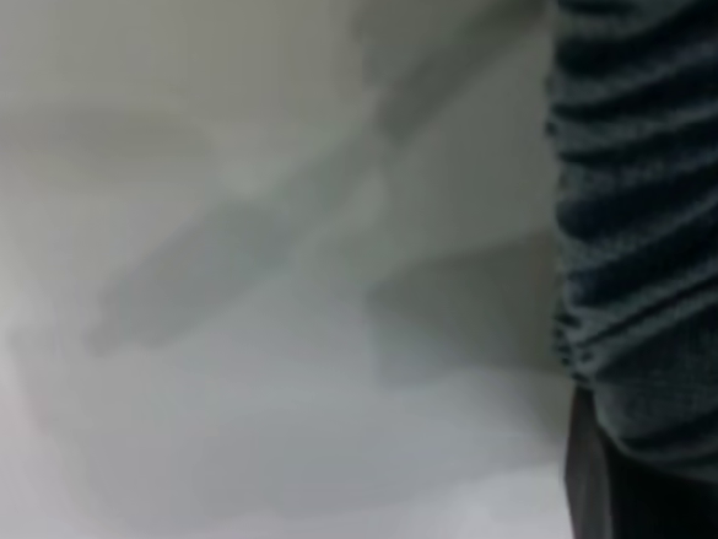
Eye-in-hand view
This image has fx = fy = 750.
Where along the depth axis is pixel column 437, row 248, counting from the camera?
[A] 0.119 m
[B] 0.575 m
[C] 0.262 m
Answer:
[A]
How far back from the lens is pixel column 139, row 57?
[A] 0.059 m
[B] 0.180 m
[C] 0.103 m
Answer:
[C]
Distance of pixel column 323, row 80 from the lens?
[A] 0.106 m
[B] 0.934 m
[C] 0.452 m
[D] 0.219 m
Answer:
[A]
does pixel column 424, row 287 sit further than 0.05 m away from the lens
[A] No
[B] Yes
Answer:
[B]
